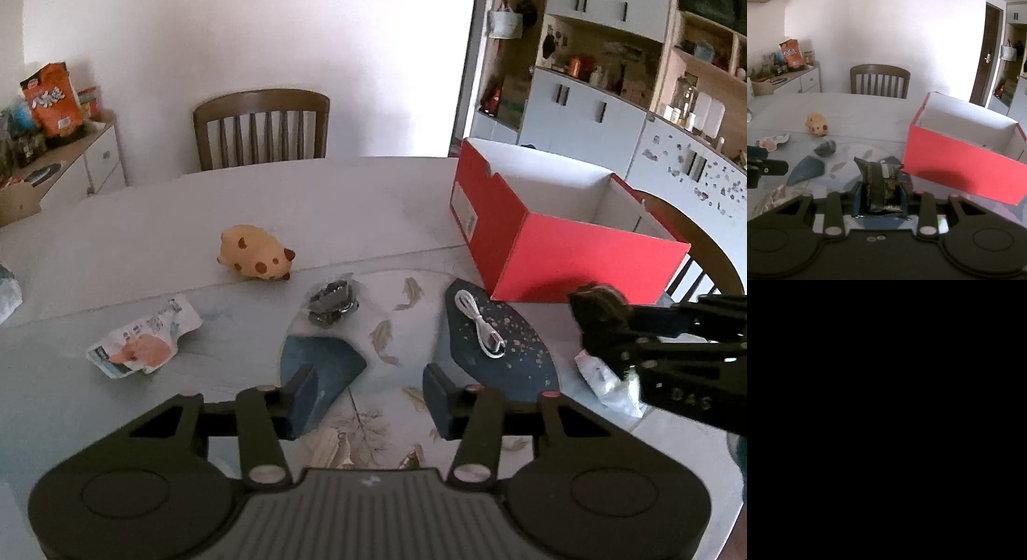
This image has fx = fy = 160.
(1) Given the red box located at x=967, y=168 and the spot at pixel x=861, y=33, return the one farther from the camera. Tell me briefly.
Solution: The spot at pixel x=861, y=33 sits farther back.
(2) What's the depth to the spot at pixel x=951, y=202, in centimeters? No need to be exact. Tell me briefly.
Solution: Maybe 8 cm.
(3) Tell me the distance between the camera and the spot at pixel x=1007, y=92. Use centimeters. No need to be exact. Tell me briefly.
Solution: Approximately 201 cm.
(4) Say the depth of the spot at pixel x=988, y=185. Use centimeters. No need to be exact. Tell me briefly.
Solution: It's 25 cm away.
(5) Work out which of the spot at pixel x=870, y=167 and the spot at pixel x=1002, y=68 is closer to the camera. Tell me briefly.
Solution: Should be the spot at pixel x=870, y=167.
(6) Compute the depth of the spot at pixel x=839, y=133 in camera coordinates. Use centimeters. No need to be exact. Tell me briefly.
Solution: Estimated at 41 cm.
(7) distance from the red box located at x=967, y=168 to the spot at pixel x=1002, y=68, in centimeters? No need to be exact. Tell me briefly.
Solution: approx 310 cm
